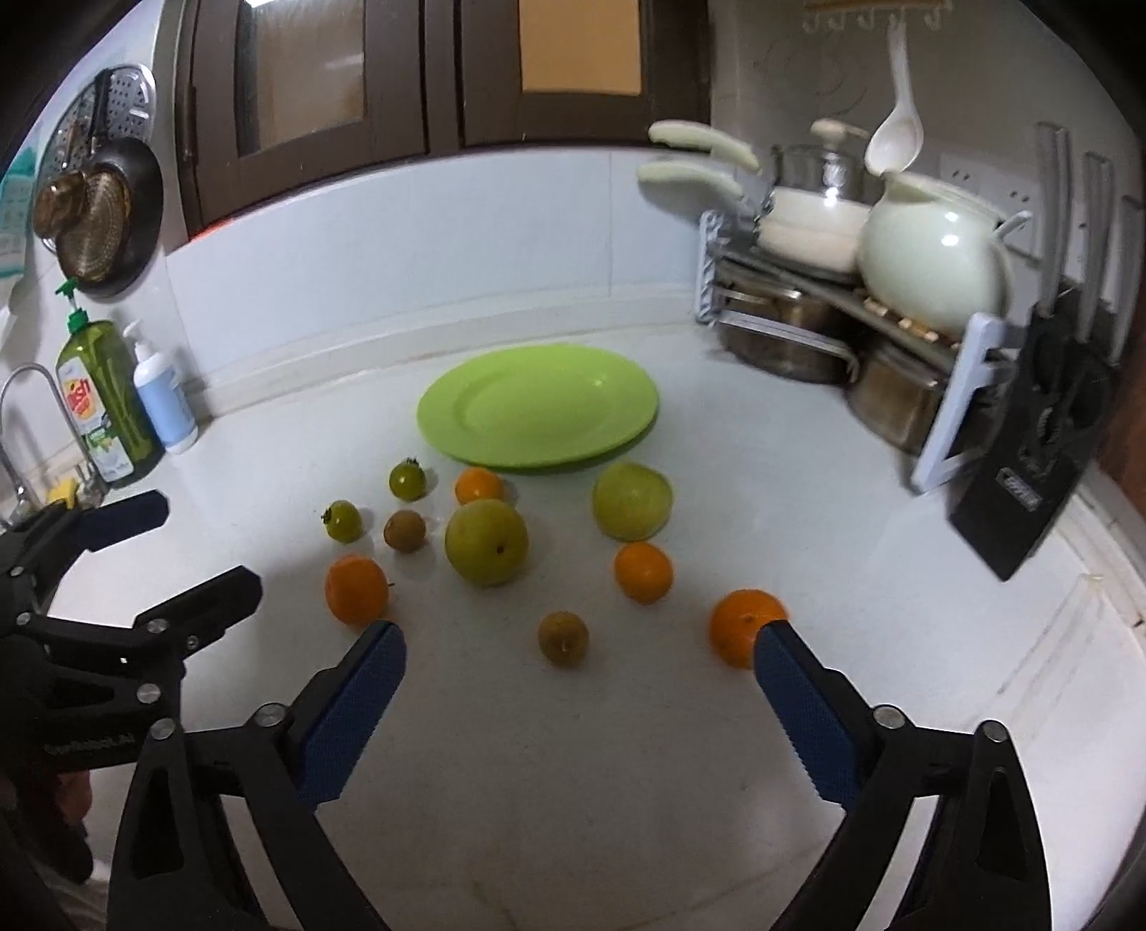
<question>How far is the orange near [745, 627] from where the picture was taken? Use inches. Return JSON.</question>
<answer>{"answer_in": 7.6}</answer>
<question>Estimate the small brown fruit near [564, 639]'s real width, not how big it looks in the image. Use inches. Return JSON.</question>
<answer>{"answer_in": 1.0}</answer>
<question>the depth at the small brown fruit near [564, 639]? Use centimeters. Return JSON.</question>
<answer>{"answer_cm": 20.4}</answer>
